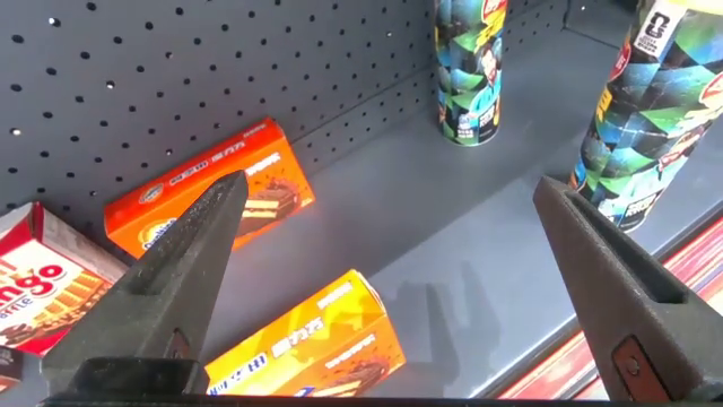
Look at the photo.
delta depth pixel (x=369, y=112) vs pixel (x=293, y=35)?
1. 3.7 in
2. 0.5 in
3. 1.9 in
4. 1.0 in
1.
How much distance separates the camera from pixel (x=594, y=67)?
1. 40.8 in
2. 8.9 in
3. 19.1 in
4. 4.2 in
3.
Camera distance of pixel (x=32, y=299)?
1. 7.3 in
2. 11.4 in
2.
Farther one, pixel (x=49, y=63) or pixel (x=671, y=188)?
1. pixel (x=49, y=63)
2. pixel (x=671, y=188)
2.
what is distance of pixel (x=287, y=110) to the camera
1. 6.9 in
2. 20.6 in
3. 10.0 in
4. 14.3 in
4.
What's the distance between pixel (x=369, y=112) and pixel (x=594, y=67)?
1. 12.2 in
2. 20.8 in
1.
